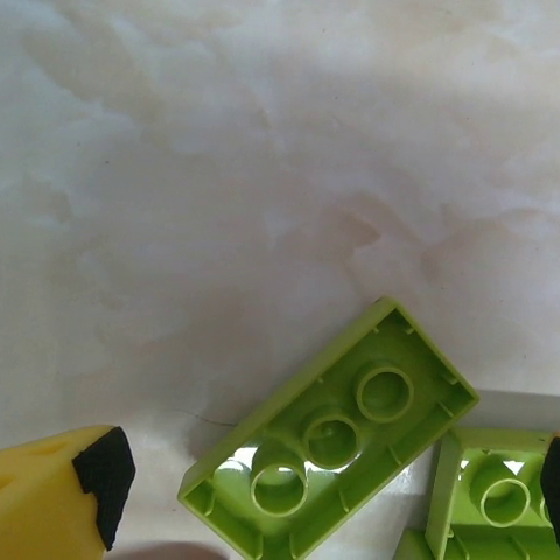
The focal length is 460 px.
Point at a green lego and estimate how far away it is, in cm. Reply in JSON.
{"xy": [379, 393], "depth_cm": 10.9}
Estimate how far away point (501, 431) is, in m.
0.120
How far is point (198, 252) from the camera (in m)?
0.104
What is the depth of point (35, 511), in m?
0.066
